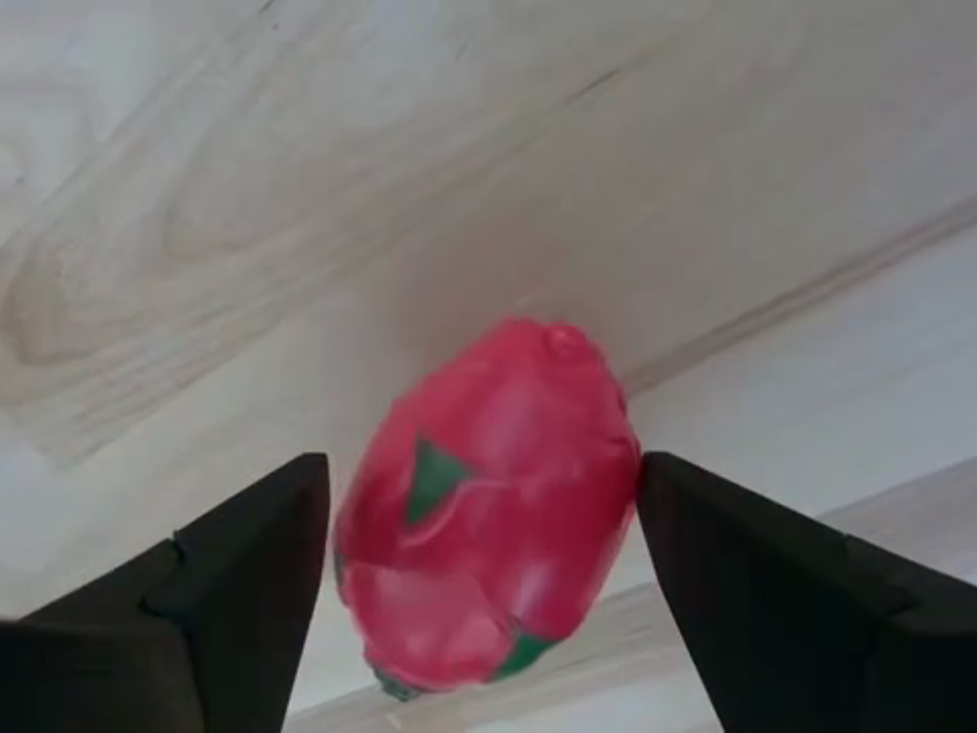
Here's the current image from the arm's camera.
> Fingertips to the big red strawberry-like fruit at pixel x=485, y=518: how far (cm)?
1.2cm, roughly.
